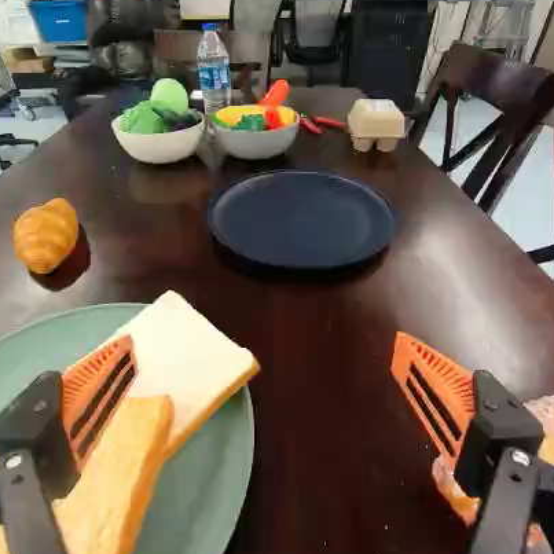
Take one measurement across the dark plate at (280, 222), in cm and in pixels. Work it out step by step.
Physical span ≈ 24.1 cm
Endpoints: (208, 220), (395, 227)
Apparent span = √((395 - 208)² + (227 - 220)²) = 187 px
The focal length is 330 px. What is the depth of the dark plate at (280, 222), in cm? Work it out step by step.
Distance from the camera = focal length · physical span / apparent span = 330 · 24.1 / 187 = 42.5 cm
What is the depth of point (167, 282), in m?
0.36
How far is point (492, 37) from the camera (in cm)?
334.3
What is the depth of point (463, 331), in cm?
30.3
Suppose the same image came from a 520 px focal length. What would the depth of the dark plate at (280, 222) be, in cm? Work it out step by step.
Distance from the camera = focal length · physical span / apparent span = 520 · 24.1 / 187 = 67.0 cm
